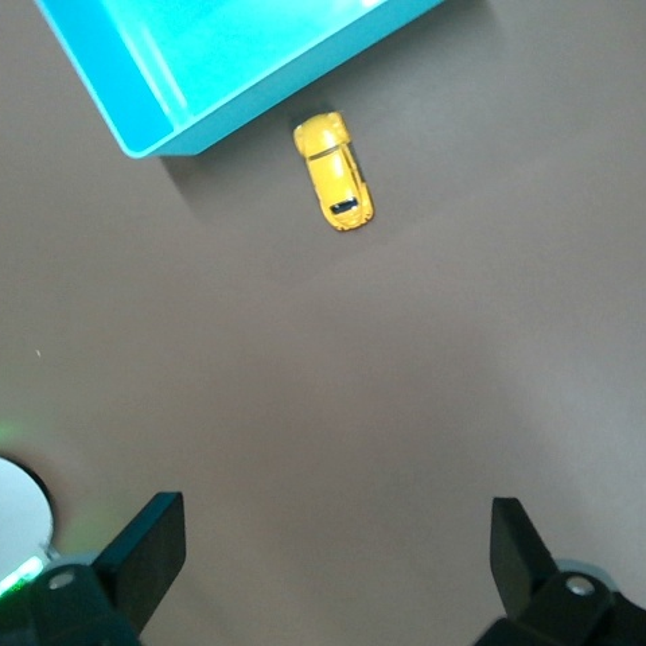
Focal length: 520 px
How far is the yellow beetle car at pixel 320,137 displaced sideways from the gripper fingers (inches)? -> Roughly 1.4 in left for the yellow beetle car at pixel 320,137.
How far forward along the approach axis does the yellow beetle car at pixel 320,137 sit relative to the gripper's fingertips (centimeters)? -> The yellow beetle car at pixel 320,137 is 32.1 cm ahead.
